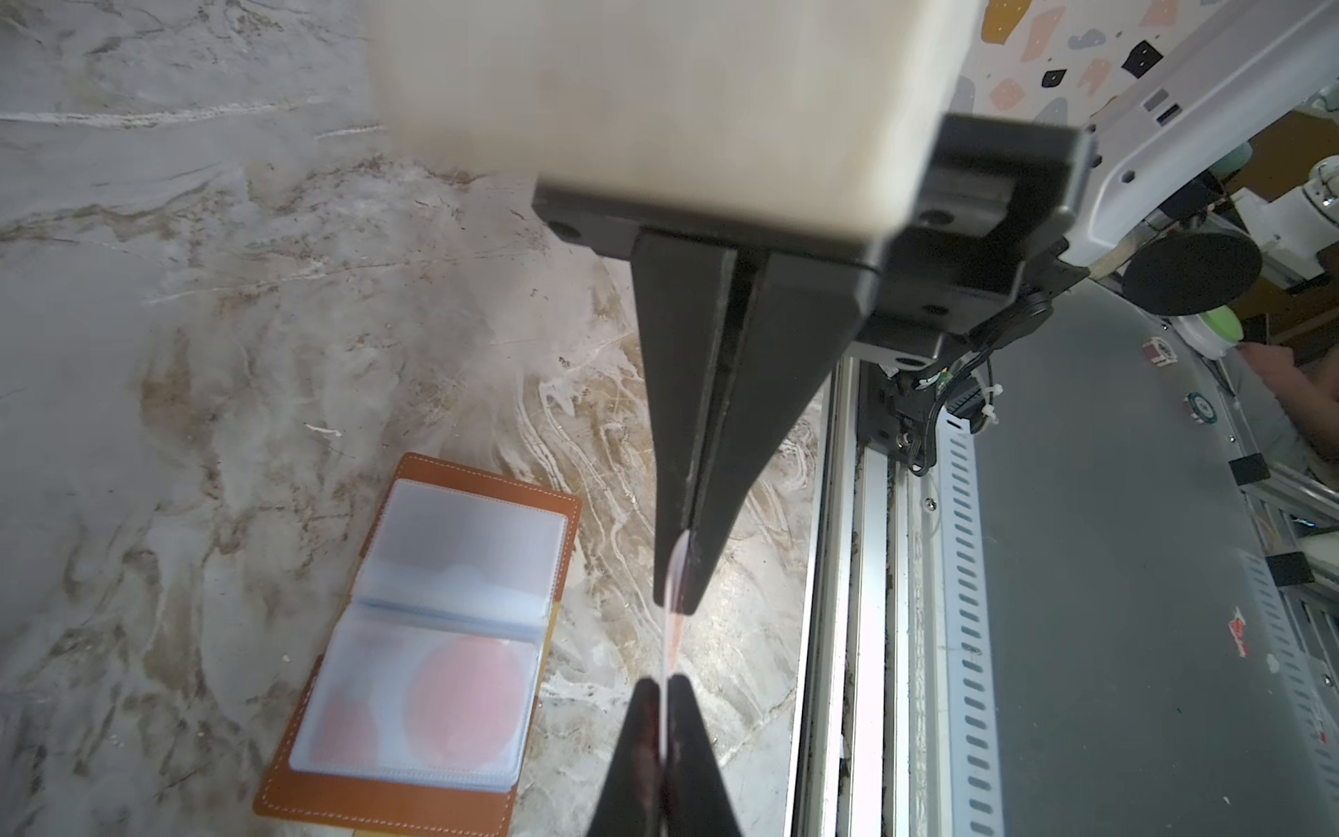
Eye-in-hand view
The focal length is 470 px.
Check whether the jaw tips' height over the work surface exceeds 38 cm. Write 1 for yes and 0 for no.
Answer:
0
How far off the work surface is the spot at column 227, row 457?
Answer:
Its height is 0.0 cm.
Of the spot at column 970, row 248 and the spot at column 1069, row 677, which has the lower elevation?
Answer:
It's the spot at column 1069, row 677.
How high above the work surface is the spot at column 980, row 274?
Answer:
It's 23.1 cm up.
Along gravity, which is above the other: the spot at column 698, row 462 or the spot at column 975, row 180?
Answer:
The spot at column 975, row 180 is higher.
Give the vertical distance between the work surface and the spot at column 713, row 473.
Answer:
Its height is 19.5 cm.
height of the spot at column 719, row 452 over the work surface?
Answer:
Its height is 19.8 cm.
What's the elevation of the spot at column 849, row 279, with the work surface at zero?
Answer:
It's 23.1 cm up.
